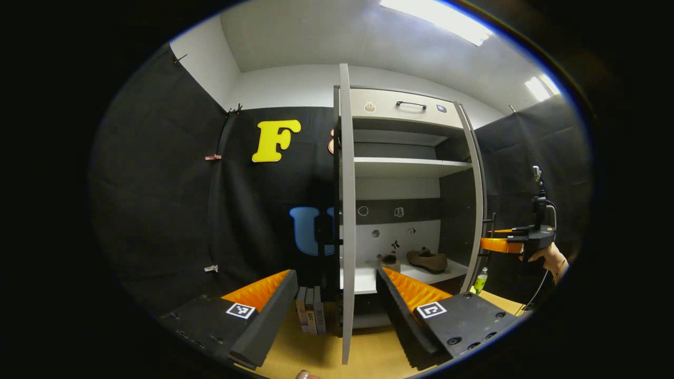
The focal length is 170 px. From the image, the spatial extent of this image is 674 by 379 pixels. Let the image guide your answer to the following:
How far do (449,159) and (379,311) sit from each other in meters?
0.791

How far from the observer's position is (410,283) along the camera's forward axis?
0.344 feet

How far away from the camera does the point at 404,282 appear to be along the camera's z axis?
109 millimetres

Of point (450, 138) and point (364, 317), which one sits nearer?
point (364, 317)

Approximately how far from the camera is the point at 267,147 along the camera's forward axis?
0.900 m

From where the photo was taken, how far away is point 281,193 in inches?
34.53

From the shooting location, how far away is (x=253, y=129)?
0.915 m

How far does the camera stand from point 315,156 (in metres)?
0.934

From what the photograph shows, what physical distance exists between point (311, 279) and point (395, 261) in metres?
0.494

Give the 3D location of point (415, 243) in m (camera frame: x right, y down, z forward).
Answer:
(0.380, 0.275, 0.704)

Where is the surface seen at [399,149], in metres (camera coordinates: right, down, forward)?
(0.308, -0.235, 0.752)

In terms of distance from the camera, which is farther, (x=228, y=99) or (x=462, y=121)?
(x=228, y=99)

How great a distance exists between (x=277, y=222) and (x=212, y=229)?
409mm

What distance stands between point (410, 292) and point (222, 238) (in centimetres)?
100.1

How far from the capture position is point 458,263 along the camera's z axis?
1.691 feet

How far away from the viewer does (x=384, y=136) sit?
656 mm

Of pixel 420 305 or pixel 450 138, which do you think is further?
pixel 450 138
